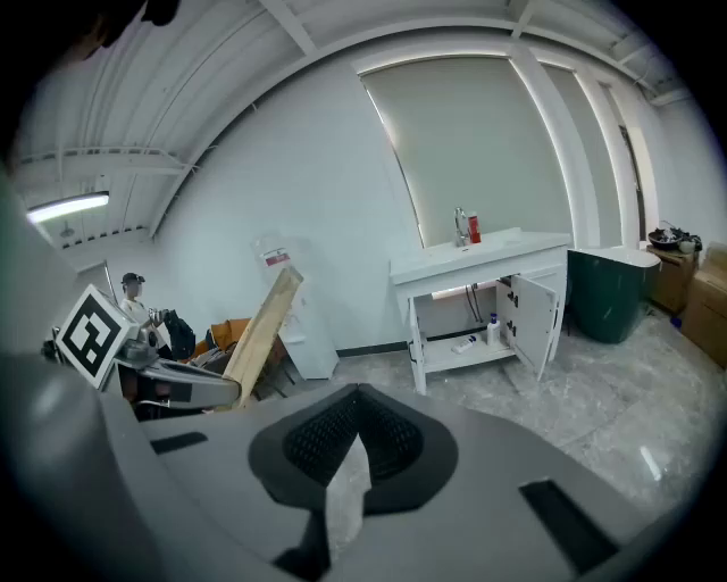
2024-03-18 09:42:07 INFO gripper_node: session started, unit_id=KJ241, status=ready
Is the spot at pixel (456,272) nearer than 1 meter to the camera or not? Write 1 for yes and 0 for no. 1
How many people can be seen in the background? One person.
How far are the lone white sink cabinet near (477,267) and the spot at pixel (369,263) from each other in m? 0.801 meters
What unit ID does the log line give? The log line gives the unit ID as KJ241.
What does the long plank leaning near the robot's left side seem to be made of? It seems to be made of wood.
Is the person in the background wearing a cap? Yes, a dark cap.
